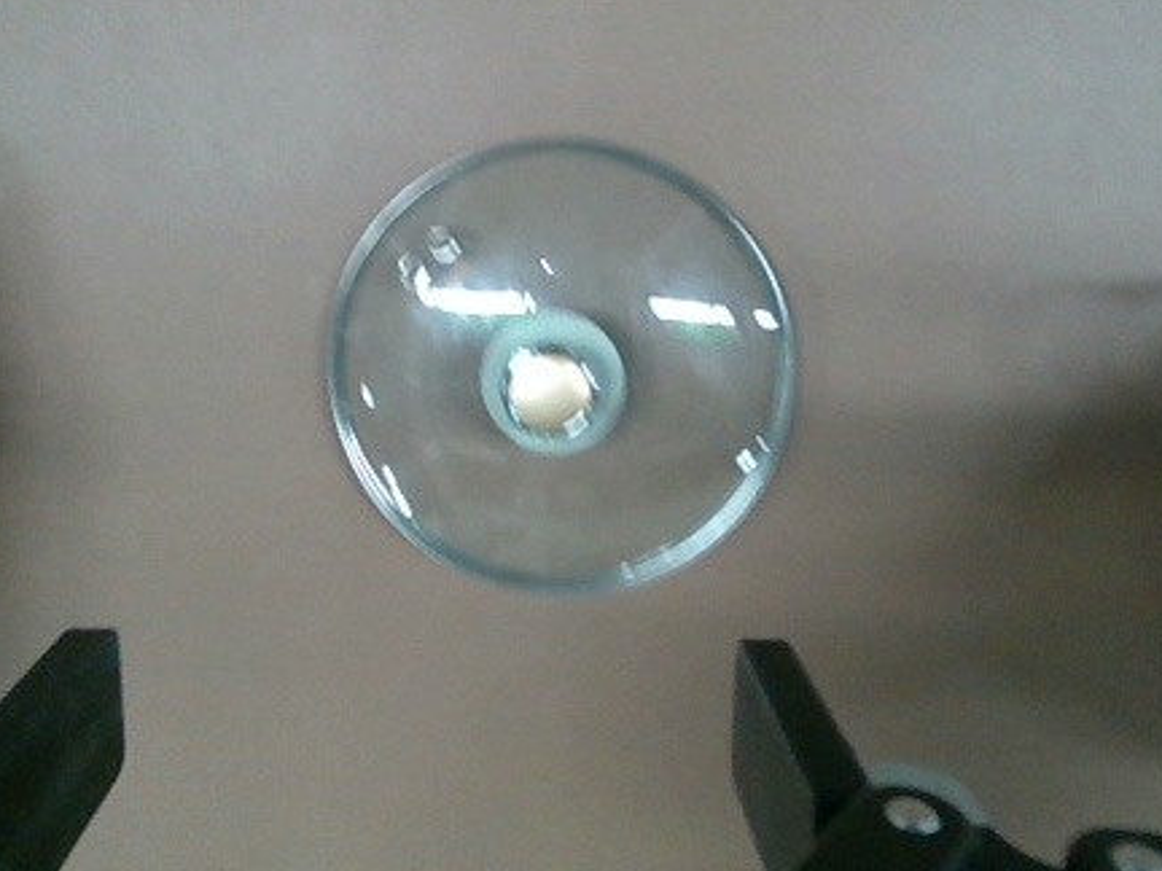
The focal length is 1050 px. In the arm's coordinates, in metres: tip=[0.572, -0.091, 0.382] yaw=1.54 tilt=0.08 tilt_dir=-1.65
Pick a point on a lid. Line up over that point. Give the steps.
Lid: at (560, 329)
Where the gripper would land: (532, 375)
Offset right in the image ≈ 0.013 m
Offset up in the image ≈ 0.020 m
Image right, in the arm's axes = (cos(yaw), sin(yaw)) = (cos(1.54), sin(1.54)) = (0.031, 1.000)
Image up, in the arm's axes = (-sin(yaw), cos(yaw)) = (-1.000, 0.031)
Move = offset right × image right + offset up × image up = 0.013 × (0.031, 1.000) + 0.020 × (-1.000, 0.031) = (-0.020, 0.014) m
Goal = tip + move = (0.572, -0.091) + (-0.020, 0.014) = (0.552, -0.077) m
Length of the move = √((-0.020)² + 0.014²) = 0.024 m
Lined up to begin with (within 0.02 m)? 0.024 ≥ 0.02, so no
